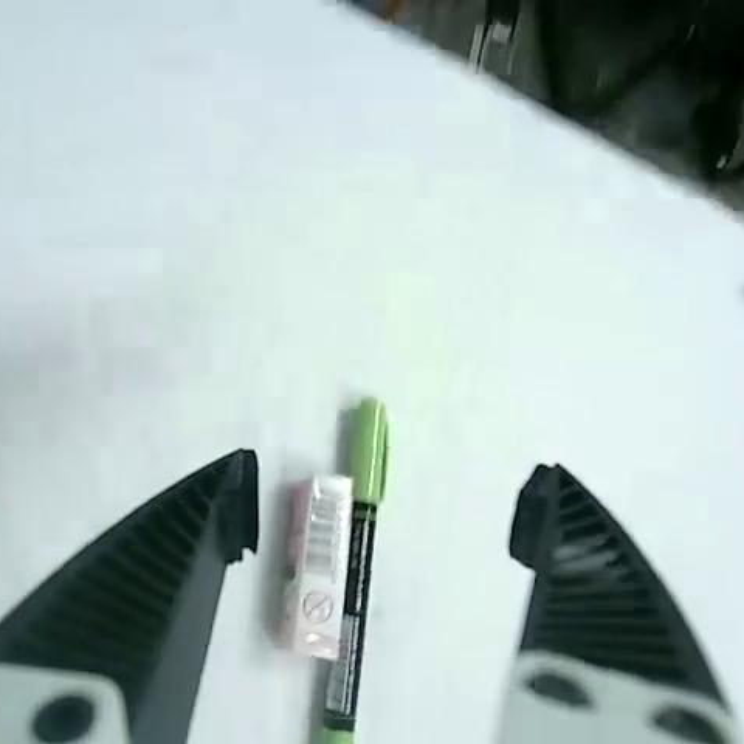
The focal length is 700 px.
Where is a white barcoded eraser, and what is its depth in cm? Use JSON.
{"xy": [323, 502], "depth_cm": 25.0}
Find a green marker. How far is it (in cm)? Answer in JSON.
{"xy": [371, 434], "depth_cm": 26.9}
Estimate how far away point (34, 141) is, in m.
0.29
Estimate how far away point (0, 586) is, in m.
0.22
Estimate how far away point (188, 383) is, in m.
0.27
